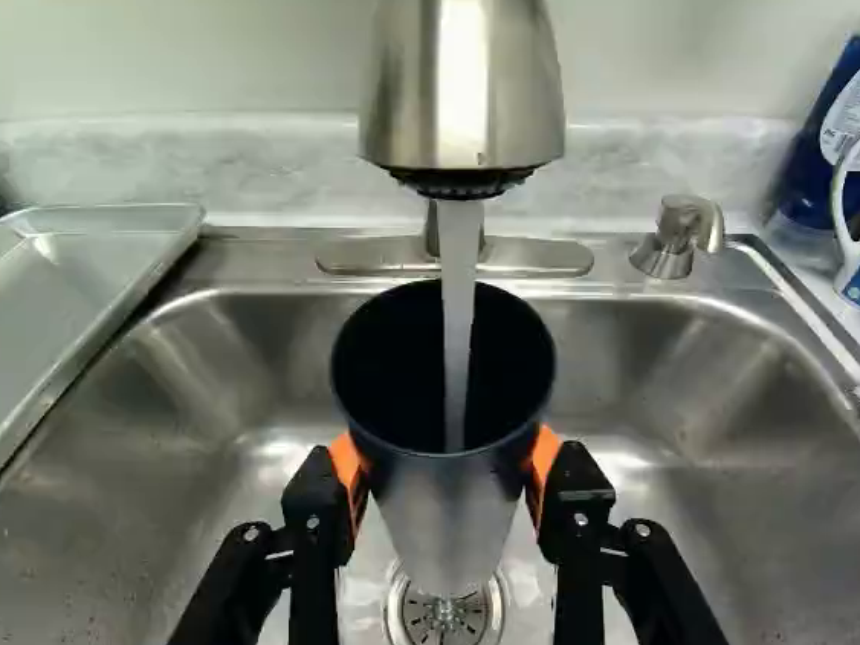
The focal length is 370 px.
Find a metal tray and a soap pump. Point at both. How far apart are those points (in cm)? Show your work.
Metal tray: at (55, 326), depth: about 29.7 cm
Soap pump: at (677, 236), depth: about 31.1 cm
Offset across the image: about 52.9 cm
Depth offset = 31.1 - 29.7 = 1.4 cm
Straight-line distance = sqrt(offset across the image^2 + depth offset^2) = sqrt(52.9^2 + 1.4^2) = 52.9 cm
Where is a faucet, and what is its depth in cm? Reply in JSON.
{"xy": [463, 89], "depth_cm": 7.8}
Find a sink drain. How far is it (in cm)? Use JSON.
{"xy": [445, 628], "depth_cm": 34.5}
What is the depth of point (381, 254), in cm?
35.0
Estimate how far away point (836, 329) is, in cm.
28.2
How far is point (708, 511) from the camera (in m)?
0.356
